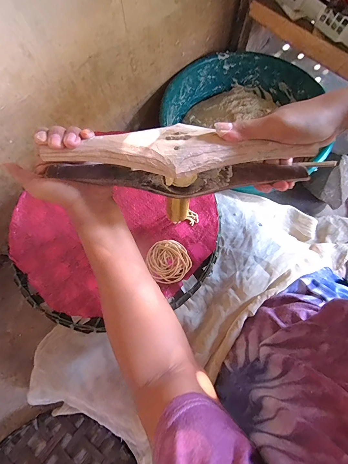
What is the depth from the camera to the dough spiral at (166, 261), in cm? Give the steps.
Edge pixels: (145, 261), (192, 262)
Real size across the view ≈ 7.4 cm
Size in pixels = √((192 − 145)² + (262 − 261)²) = 47 px
Focal length ≈ 250 px
Distance = focal length × real size ÷ size in pixels = 250 × 7.4 ÷ 47 = 39.4 cm
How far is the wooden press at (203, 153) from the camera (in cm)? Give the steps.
Edge pixels: (39, 149), (335, 165)
Real size across the view ≈ 37.7 cm
Size in pixels = √((335 − 39)² + (165 − 149)²) = 296 px
Distance = focal length × real size ÷ size in pixels = 250 × 37.7 ÷ 296 = 31.8 cm
